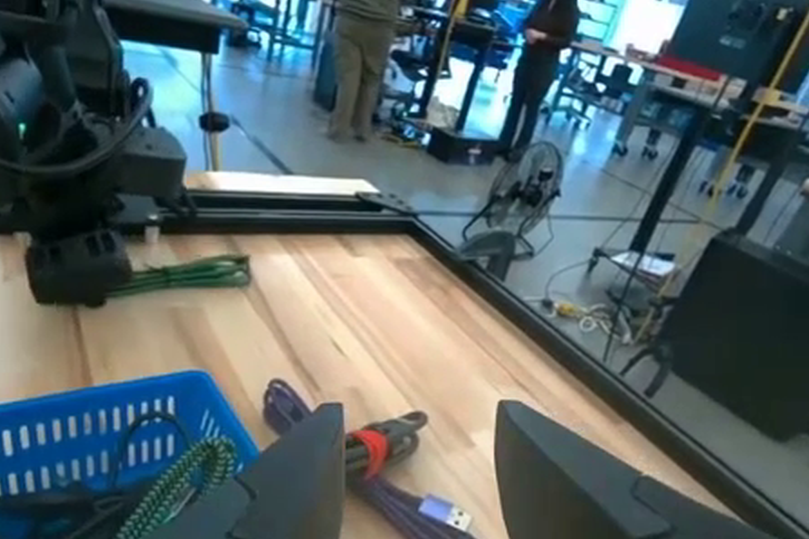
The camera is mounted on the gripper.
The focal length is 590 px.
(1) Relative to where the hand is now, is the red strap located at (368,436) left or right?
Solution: Left, I think.
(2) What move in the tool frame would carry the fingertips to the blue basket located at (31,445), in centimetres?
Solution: It's 17.2cm left, 9.5cm down and 14.3cm forward.
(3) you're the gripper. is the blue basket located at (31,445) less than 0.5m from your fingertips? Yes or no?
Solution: Yes.
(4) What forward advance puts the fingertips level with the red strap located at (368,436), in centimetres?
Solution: Roughly 19.4cm.
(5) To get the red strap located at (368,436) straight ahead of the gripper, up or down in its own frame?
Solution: The gripper should go down.
